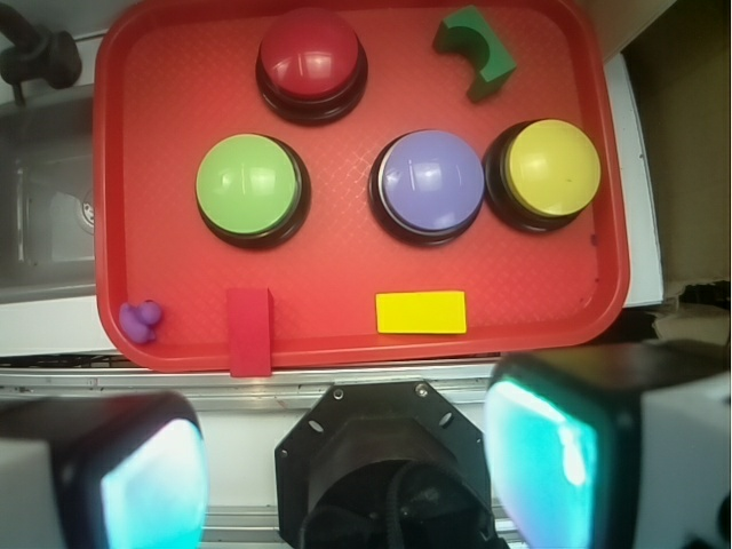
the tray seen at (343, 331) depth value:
12.3 inches
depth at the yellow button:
10.8 inches
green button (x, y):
(246, 187)
